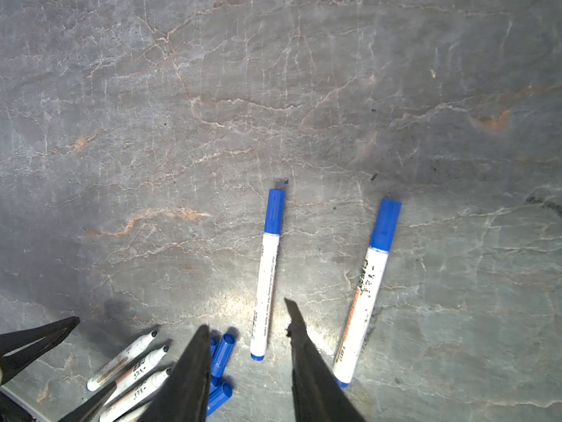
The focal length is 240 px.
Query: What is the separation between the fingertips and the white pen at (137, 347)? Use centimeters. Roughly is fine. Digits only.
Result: 21
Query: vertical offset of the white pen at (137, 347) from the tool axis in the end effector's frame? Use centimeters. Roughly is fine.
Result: 15 down
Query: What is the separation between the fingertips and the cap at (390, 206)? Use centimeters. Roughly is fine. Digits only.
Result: 13
